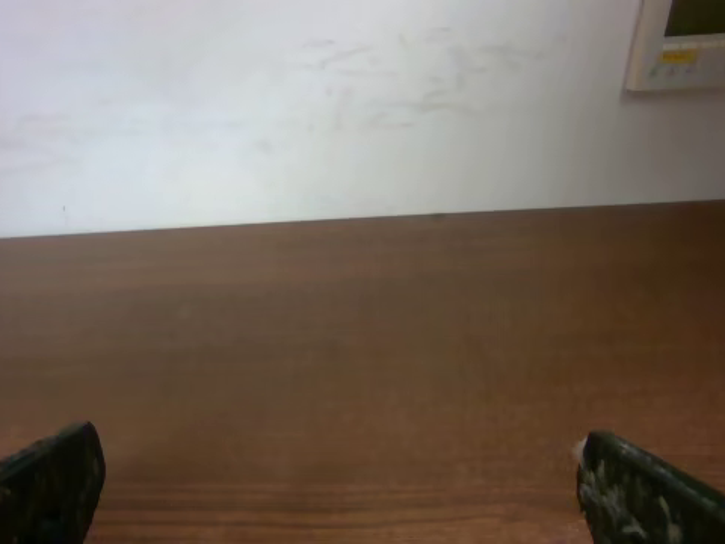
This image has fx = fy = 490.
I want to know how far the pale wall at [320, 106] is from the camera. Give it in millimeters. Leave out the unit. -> 563
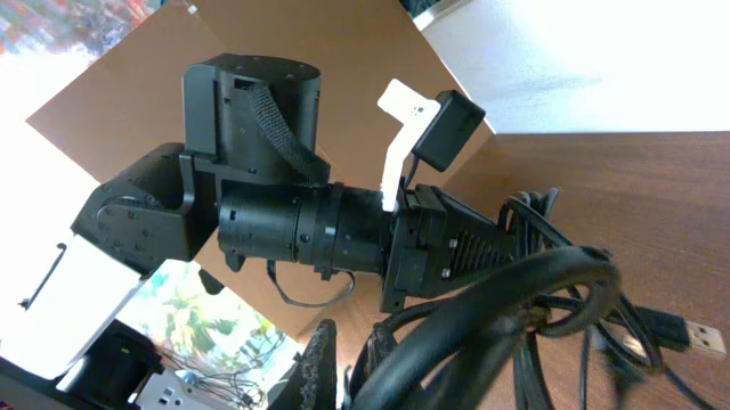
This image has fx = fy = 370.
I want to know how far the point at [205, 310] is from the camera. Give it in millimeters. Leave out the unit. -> 2459
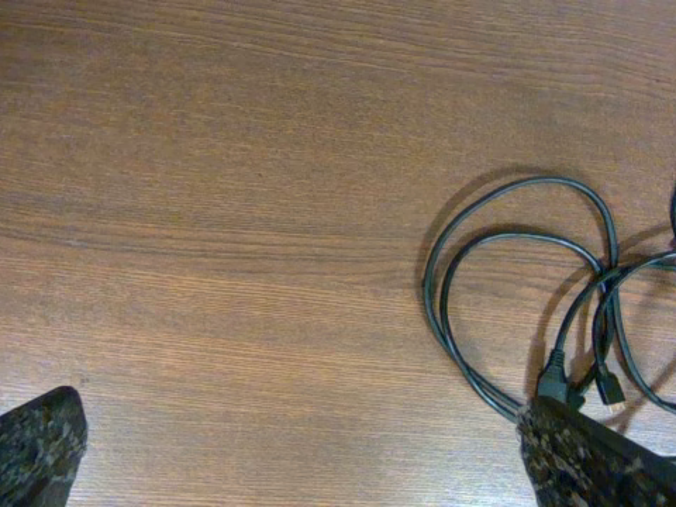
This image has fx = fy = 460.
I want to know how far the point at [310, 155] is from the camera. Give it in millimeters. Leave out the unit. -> 352
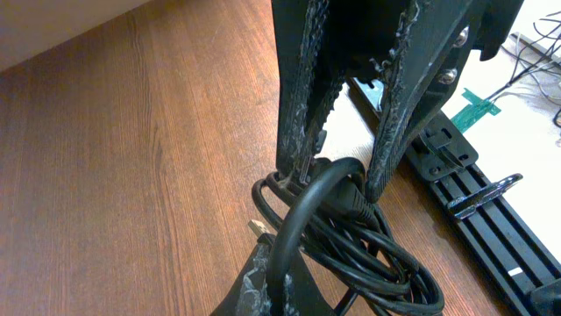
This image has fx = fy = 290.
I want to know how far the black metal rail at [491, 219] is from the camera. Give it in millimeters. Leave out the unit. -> 301
